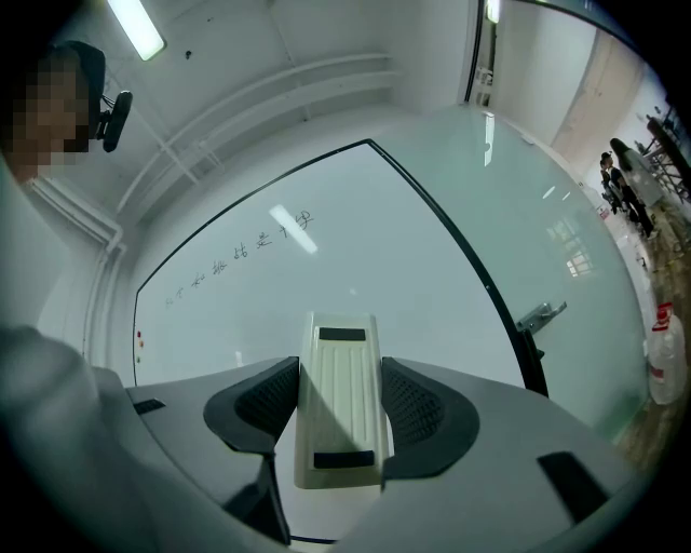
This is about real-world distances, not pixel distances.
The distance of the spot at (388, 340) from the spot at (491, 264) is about 45 cm.
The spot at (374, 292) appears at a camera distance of 25 cm.
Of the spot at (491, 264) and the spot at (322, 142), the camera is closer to the spot at (491, 264).
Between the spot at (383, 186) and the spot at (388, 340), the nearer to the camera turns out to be the spot at (388, 340).
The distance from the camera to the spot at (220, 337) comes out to 28 cm.
